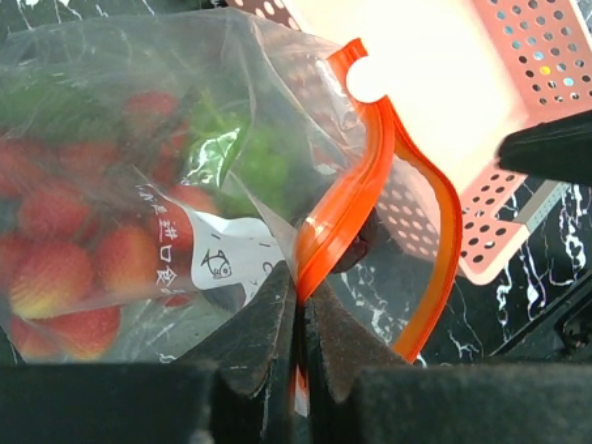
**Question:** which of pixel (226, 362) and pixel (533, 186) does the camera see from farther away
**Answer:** Pixel (533, 186) is more distant.

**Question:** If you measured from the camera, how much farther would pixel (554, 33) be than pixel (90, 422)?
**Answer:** By about 37.1 cm.

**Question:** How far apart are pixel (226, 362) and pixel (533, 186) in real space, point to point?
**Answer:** About 48.7 cm apart.

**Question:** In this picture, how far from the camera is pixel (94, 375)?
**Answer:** That's 3.3 cm.

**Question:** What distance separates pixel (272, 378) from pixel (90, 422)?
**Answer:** I get 4.1 cm.

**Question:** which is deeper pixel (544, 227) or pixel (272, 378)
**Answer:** It's pixel (544, 227).

